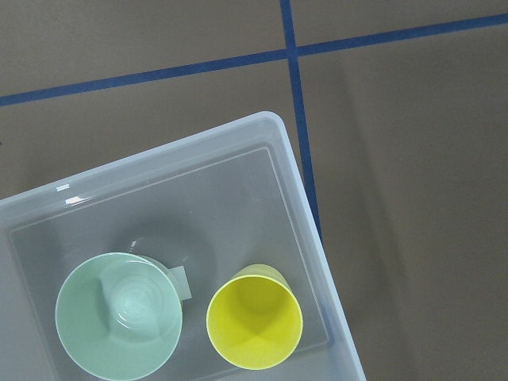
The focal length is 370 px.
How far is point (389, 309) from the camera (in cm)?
37.1
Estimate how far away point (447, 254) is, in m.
0.37
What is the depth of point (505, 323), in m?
0.36
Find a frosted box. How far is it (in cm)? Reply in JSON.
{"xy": [239, 182], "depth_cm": 37.3}
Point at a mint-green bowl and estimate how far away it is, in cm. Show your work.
Pixel: (120, 321)
Edges: (55, 316), (182, 316)
Size in pixels = 182 - 55 = 127 px
True size ≈ 11.7 cm
Distance from the camera = focal length · true size / size in pixels = 370 · 11.7 / 127 = 34.1 cm
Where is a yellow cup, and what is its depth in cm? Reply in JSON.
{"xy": [254, 325], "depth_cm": 34.7}
